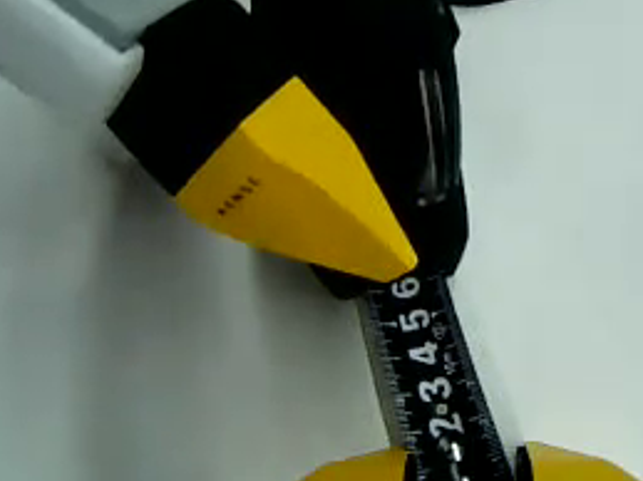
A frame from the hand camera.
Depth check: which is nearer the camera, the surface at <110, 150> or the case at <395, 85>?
case at <395, 85>
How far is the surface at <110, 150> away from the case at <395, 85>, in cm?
14.8
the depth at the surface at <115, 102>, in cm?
8.5
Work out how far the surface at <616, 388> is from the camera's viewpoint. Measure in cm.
12.2
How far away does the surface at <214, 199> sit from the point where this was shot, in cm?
9.5
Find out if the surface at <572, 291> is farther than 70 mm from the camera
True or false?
true
